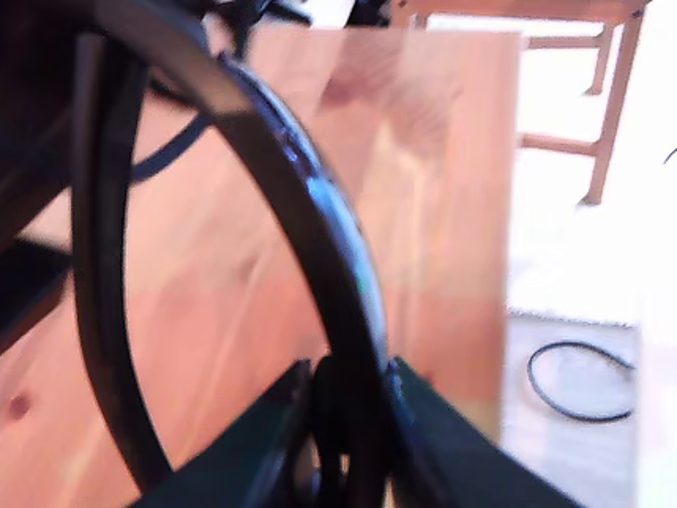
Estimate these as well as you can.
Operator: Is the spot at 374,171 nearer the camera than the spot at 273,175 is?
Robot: No
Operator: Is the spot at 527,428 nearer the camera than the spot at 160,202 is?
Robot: No
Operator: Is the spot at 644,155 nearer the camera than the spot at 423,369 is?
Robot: No
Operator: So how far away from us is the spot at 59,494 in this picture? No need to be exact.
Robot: 31 cm
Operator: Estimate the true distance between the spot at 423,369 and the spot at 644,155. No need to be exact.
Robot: 163 cm
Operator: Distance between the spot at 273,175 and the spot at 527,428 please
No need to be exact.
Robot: 131 cm
